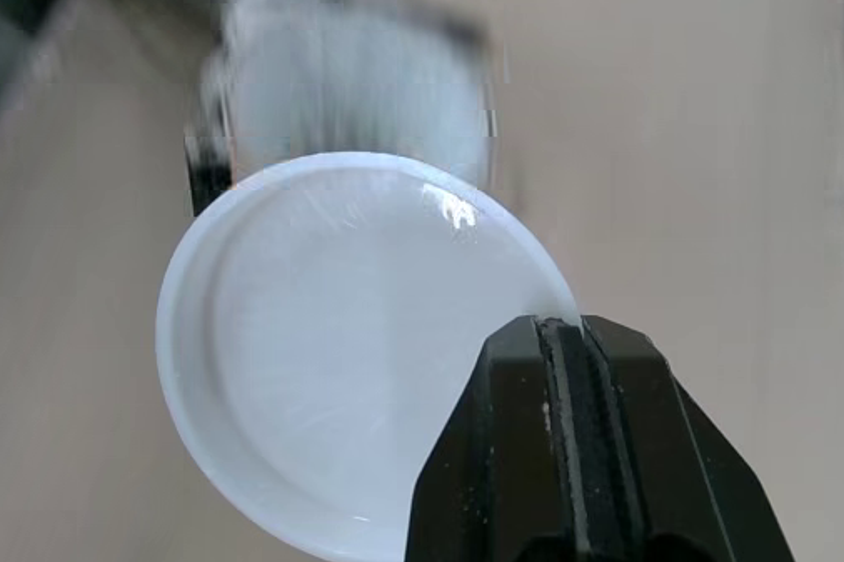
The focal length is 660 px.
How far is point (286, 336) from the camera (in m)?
0.114
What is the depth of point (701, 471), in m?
0.063
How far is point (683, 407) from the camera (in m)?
0.069
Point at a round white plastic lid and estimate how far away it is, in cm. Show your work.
Pixel: (334, 296)
Edge pixels: (226, 495), (453, 178)
Apparent size = √((453 − 226)² + (495 − 178)²) = 390 px
Actual size ≈ 6.6 cm
Depth = focal length × actual size ÷ apparent size = 660 × 6.6 ÷ 390 = 11.2 cm
